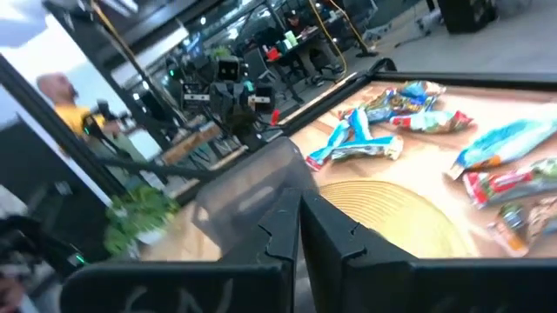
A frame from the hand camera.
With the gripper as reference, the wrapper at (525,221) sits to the right.
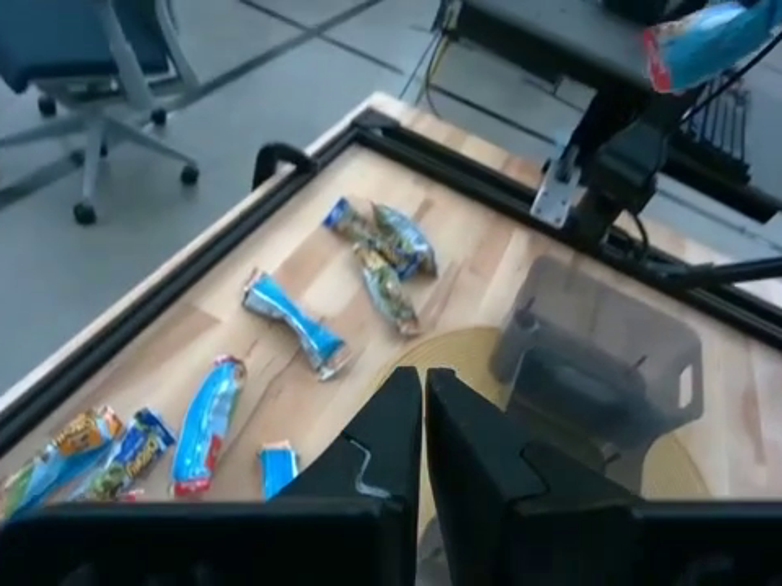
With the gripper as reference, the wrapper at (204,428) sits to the left.
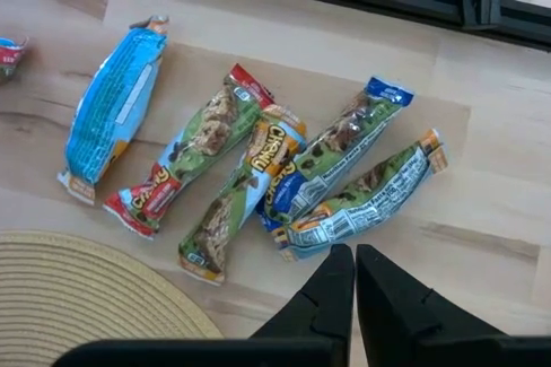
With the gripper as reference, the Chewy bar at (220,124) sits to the left.
